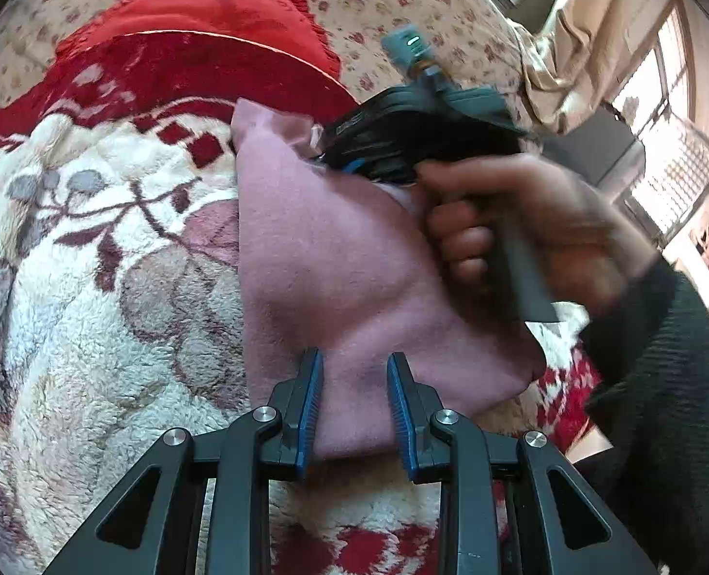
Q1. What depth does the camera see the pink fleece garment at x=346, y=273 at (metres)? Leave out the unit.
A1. 0.143

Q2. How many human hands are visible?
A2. One human hand is visible.

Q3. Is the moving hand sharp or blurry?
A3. The hand is blurry.

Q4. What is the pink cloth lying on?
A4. It is lying on a fluffy white and red patterned blanket.

